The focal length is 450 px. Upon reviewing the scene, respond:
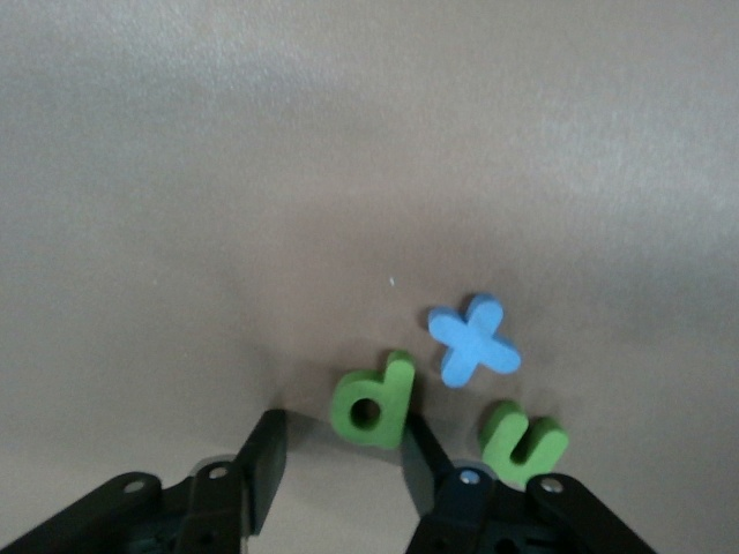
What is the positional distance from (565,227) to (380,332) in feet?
0.208

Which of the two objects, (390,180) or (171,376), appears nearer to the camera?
(390,180)

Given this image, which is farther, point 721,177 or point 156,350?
point 156,350

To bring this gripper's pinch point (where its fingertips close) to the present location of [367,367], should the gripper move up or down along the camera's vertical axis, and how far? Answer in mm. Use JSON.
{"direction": "up", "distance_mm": 34}

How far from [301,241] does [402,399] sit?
0.058 m

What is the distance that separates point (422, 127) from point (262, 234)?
5.7 centimetres

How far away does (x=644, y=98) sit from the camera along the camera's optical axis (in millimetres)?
118

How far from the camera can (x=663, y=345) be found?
5.37 inches

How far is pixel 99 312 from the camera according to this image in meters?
0.148

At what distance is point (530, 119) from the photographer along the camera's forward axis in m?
0.122

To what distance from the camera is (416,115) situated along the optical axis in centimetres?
12.4

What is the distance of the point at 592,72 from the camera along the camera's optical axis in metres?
0.118

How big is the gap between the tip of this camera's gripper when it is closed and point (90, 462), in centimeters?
9.5

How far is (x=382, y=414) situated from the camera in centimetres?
14.2

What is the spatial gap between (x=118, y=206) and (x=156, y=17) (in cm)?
5.5

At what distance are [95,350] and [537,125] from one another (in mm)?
158

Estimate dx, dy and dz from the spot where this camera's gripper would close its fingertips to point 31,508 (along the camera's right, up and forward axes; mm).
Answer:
(-123, -26, 9)

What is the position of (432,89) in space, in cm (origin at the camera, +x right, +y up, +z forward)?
(1.6, 5.3, 12.2)

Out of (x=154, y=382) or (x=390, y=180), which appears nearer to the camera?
(x=390, y=180)

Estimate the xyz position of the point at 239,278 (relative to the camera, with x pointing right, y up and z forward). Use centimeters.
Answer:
(-4.2, 0.1, 14.1)

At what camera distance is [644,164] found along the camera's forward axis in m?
0.123

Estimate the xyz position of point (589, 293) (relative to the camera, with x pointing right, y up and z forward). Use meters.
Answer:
(0.065, -0.004, 0.134)

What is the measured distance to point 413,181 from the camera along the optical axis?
0.129 metres

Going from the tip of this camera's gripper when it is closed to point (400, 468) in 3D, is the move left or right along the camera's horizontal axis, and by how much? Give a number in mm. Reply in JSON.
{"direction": "right", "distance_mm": 20}
